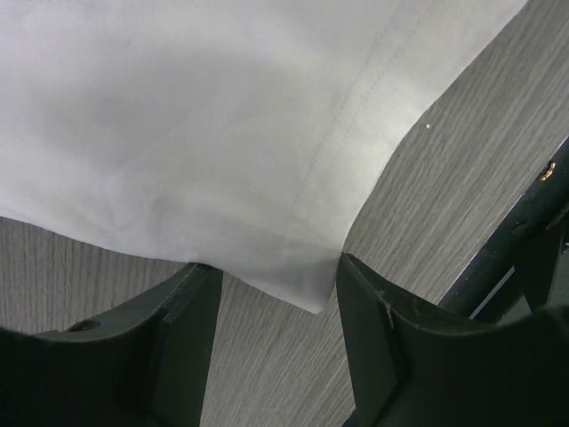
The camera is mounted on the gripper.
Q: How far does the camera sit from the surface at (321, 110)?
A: 11.6 cm
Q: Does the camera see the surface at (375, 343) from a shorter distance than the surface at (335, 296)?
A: Yes
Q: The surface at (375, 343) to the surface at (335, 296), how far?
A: 8.3 cm
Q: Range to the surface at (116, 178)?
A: 12.2 cm
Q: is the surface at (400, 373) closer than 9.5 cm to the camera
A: Yes
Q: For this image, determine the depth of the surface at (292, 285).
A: 15.1 cm
